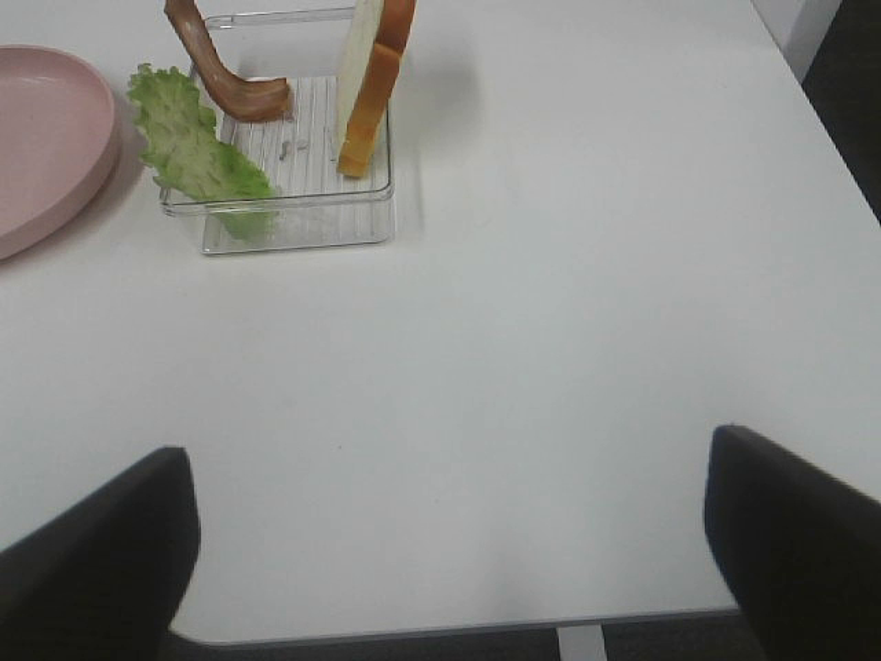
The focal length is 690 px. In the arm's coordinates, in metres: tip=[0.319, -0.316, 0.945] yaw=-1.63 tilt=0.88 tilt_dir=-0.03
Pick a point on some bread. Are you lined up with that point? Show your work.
Bread: pixel (380, 21)
Spot straight below the gripper: (443, 611)
Offset right in the image ≈ -0.032 m
Offset up in the image ≈ 0.285 m
Image right, in the arm's axes = (cos(yaw), sin(yaw)) = (cos(-1.63), sin(-1.63)) = (-0.059, -0.998)
Image up, in the arm's axes = (-sin(yaw), cos(yaw)) = (0.998, -0.059)
Move = offset right · image right + offset up · image up = -0.032 · (-0.059, -0.998) + 0.285 · (0.998, -0.059) = (0.286, 0.015) m
Goal = tip + move = (0.319, -0.316) + (0.286, 0.015) = (0.605, -0.301) m
Length of the move = √(0.286² + 0.015²) = 0.286 m
Lined up (within 0.02 m)? 0.286 ≥ 0.02, so no
